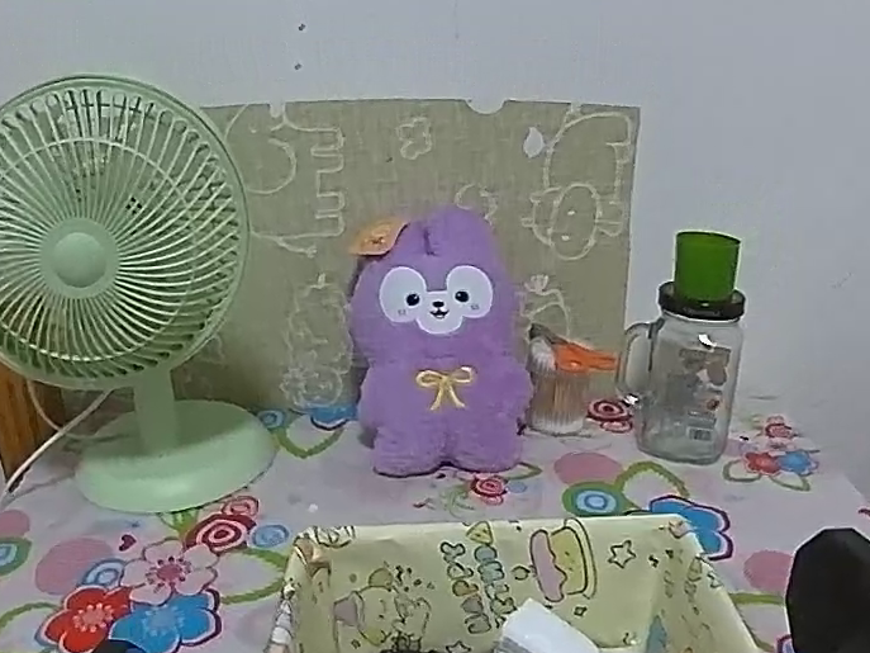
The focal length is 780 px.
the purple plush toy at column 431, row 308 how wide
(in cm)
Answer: 12.6 centimetres
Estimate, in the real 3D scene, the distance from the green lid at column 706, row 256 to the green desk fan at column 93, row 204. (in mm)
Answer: 441 millimetres
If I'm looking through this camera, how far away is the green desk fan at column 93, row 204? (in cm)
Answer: 42.3 centimetres
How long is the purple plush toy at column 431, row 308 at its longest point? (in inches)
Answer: 8.3 inches
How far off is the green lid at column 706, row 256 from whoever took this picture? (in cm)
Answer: 57.9 centimetres
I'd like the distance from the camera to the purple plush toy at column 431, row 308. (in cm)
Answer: 61.0 centimetres
